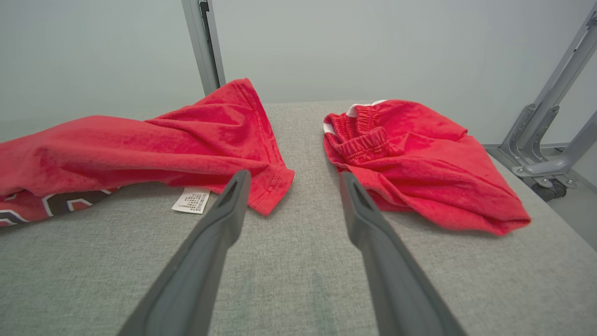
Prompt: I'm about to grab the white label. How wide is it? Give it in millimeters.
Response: Around 26 millimeters across.

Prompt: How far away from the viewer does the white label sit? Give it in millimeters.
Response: The camera is 198 millimeters from the white label.

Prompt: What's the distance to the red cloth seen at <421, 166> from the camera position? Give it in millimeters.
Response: Estimated at 184 millimeters.

